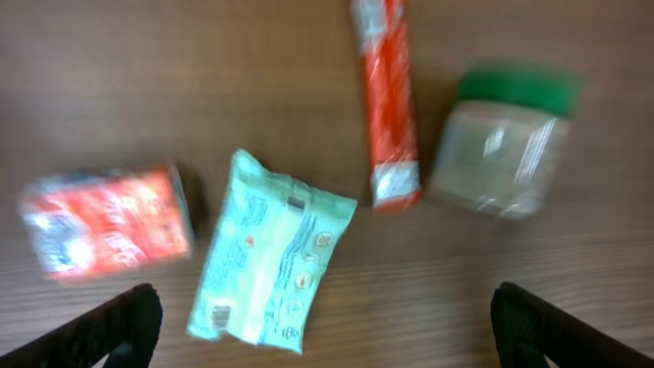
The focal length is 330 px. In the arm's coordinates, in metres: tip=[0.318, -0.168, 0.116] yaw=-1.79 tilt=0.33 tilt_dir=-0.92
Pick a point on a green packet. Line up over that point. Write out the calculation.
Green packet: at (284, 219)
Spot straight below the gripper: (289, 209)
Offset right in the picture ≈ -0.003 m
Offset up in the picture ≈ -0.006 m
Picture right, in the arm's axes = (cos(yaw), sin(yaw)) = (cos(-1.79), sin(-1.79)) = (-0.217, -0.976)
Picture up, in the arm's axes = (-sin(yaw), cos(yaw)) = (0.976, -0.217)
Move = offset right × picture right + offset up × picture up = -0.003 × (-0.217, -0.976) + (-0.006) × (0.976, -0.217) = (-0.005, 0.004) m
Goal = tip + move = (0.318, -0.168) + (-0.005, 0.004) = (0.313, -0.164) m
Distance to move = √((-0.005)² + 0.004²) = 0.006 m
Lined up before the move (within 0.02 m)? 0.006 < 0.02, so yes
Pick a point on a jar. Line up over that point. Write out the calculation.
Jar: at (507, 128)
Spot straight below the gripper: (289, 209)
Offset right in the picture ≈ 0.115 m
Offset up in the picture ≈ 0.047 m
Picture right, in the arm's axes = (cos(yaw), sin(yaw)) = (cos(-1.79), sin(-1.79)) = (-0.217, -0.976)
Picture up, in the arm's axes = (-sin(yaw), cos(yaw)) = (0.976, -0.217)
Move = offset right × picture right + offset up × picture up = 0.115 × (-0.217, -0.976) + 0.047 × (0.976, -0.217) = (0.021, -0.122) m
Goal = tip + move = (0.318, -0.168) + (0.021, -0.122) = (0.339, -0.290) m
Distance to move = √(0.021² + (-0.122)²) = 0.124 m
Lined up before the move (within 0.02 m)? 0.124 ≥ 0.02, so no
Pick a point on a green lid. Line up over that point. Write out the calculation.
Green lid: at (527, 85)
Spot straight below the gripper: (289, 209)
Offset right in the picture ≈ 0.132 m
Offset up in the picture ≈ 0.071 m
Picture right, in the arm's axes = (cos(yaw), sin(yaw)) = (cos(-1.79), sin(-1.79)) = (-0.217, -0.976)
Picture up, in the arm's axes = (-sin(yaw), cos(yaw)) = (0.976, -0.217)
Move = offset right × picture right + offset up × picture up = 0.132 × (-0.217, -0.976) + 0.071 × (0.976, -0.217) = (0.041, -0.144) m
Goal = tip + move = (0.318, -0.168) + (0.041, -0.144) = (0.359, -0.312) m
Distance to move = √(0.041² + (-0.144)²) = 0.150 m
Lined up before the move (within 0.02 m)? 0.150 ≥ 0.02, so no
